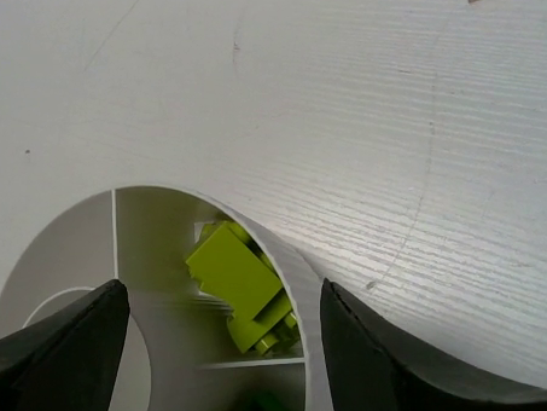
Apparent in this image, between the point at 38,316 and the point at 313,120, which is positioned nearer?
the point at 38,316

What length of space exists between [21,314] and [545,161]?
25.2 centimetres

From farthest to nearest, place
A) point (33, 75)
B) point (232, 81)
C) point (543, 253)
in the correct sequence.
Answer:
point (33, 75) → point (232, 81) → point (543, 253)

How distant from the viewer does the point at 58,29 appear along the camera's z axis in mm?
358

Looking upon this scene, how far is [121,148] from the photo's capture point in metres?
0.313

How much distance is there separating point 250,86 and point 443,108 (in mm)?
110

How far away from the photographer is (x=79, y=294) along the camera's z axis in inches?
6.18

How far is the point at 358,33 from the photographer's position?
27.4 cm

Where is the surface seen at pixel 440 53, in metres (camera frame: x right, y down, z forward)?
(0.086, -0.078, 0.256)

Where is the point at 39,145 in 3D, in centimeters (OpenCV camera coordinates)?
(-17.2, -4.4, 33.9)

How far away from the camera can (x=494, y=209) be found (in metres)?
0.230

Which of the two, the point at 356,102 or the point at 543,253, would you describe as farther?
the point at 356,102

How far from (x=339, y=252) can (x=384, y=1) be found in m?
0.141

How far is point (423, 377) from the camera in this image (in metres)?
0.076

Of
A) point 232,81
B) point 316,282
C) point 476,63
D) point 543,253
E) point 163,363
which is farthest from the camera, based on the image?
point 232,81

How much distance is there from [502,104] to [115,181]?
229mm

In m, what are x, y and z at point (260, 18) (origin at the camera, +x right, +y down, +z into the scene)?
(-0.009, -0.114, 0.298)

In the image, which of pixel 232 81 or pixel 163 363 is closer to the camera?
pixel 163 363

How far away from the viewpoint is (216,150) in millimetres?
288

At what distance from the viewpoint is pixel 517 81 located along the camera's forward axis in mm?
241

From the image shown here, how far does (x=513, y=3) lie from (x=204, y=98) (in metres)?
0.173

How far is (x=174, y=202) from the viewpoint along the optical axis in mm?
193

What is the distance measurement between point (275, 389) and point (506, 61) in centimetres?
19.4
